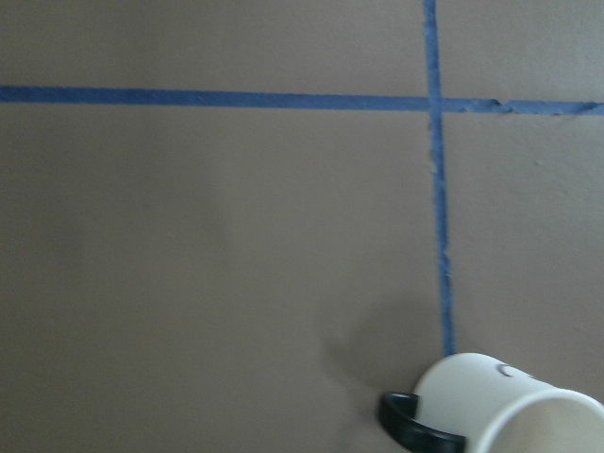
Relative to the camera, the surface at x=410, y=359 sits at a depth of 30.7 cm.
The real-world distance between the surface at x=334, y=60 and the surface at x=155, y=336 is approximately 21.6 cm.
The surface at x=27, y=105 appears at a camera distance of 26.5 cm.
